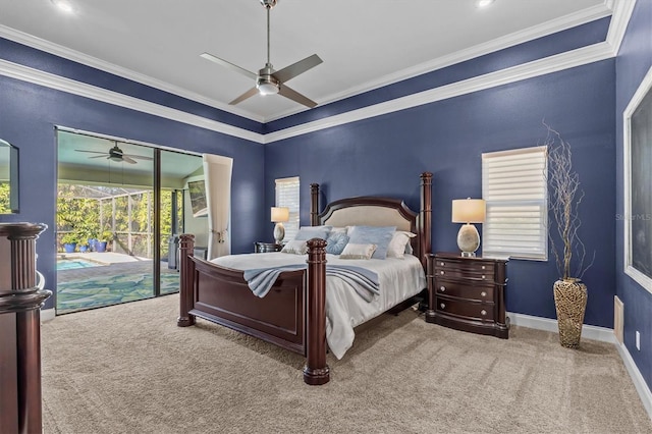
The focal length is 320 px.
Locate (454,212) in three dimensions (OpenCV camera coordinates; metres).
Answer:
(1.49, -0.05, 3.65)

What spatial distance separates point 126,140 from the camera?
4.53 meters

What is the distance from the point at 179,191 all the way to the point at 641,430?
18.9ft

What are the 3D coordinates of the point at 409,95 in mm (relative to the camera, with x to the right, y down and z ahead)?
(1179, -1729, 4480)

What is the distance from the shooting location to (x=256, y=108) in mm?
5875

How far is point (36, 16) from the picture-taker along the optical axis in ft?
10.7

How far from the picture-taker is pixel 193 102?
5297 mm

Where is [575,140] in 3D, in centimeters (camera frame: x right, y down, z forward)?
(259, -80, 328)

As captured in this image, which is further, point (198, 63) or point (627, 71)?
point (198, 63)

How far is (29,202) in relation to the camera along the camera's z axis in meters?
3.69

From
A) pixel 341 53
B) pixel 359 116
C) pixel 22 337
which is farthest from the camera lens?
pixel 359 116

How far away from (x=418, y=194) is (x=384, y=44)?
1.95 meters

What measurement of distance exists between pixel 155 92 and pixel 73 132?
1266 millimetres

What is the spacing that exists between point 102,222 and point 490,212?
5246 mm

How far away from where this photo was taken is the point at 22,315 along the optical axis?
2.93 ft

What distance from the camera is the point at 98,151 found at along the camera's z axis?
445 cm

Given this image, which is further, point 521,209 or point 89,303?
point 89,303

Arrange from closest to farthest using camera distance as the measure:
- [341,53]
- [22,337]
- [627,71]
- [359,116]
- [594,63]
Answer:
[22,337]
[627,71]
[594,63]
[341,53]
[359,116]

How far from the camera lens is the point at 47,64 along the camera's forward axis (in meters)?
3.80

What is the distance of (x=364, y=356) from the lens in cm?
277

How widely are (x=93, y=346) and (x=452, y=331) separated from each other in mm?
3595

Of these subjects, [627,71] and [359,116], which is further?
[359,116]

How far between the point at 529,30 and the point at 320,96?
2.98 metres
